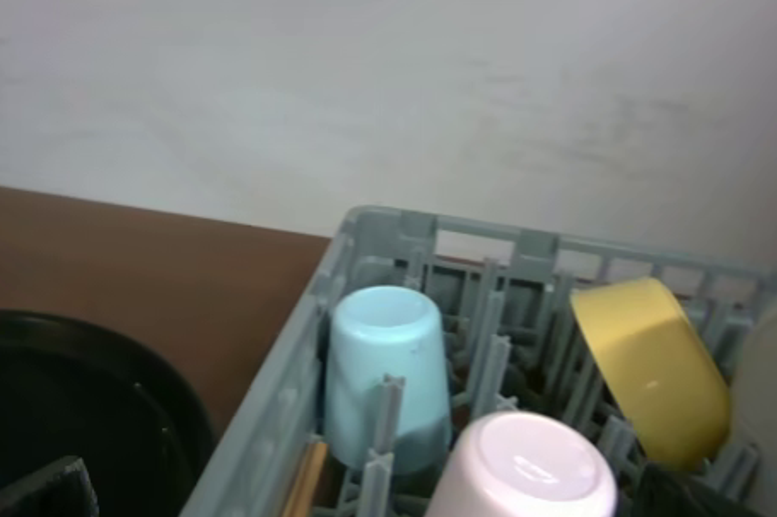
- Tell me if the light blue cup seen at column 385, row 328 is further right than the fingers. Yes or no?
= yes
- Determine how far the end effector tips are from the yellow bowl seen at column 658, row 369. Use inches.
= 9.2
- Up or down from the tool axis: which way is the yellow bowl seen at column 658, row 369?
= down
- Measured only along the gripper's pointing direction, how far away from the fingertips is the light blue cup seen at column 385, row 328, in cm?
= 17.0
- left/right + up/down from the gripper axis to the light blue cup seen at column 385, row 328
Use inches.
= right 0.5 and down 2.5
